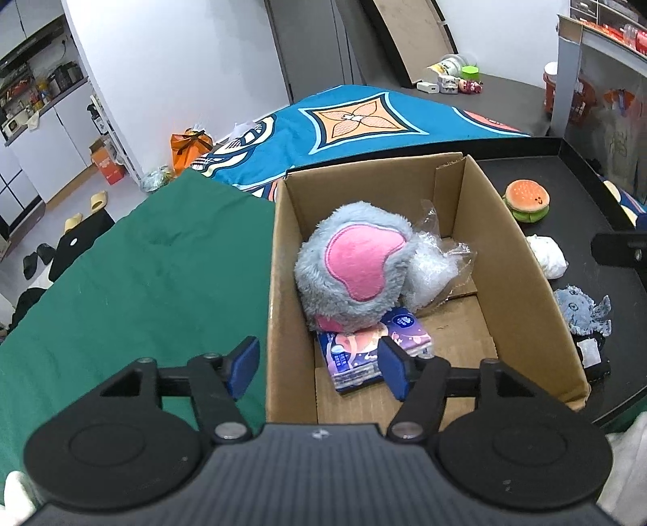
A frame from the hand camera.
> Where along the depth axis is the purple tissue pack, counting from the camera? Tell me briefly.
Depth: 184 millimeters.
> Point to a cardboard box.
522,279
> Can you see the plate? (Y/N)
N
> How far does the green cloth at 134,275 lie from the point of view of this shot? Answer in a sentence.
It's roughly 340 millimeters from the lens.
